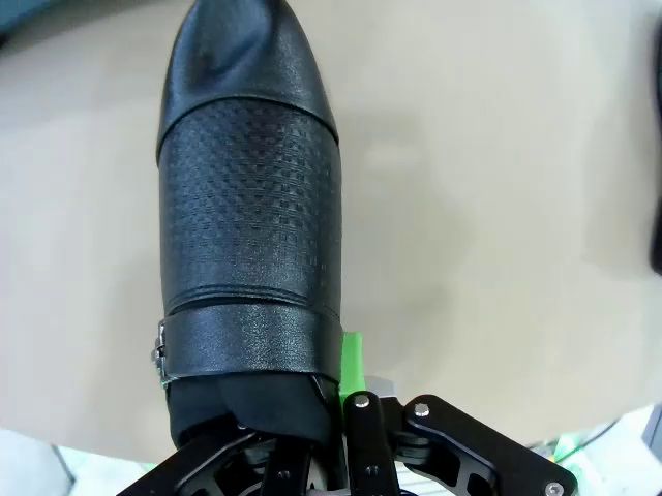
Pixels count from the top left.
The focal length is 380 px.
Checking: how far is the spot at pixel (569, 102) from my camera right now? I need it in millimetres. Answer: Approximately 230 mm.
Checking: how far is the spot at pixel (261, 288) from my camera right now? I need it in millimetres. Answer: Approximately 105 mm.
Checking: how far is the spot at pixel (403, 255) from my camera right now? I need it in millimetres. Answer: Approximately 258 mm.
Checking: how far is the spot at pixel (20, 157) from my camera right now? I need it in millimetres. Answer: Approximately 224 mm.
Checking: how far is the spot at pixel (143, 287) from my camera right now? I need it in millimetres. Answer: Approximately 257 mm.
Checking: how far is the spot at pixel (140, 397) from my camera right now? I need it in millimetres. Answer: Approximately 282 mm.
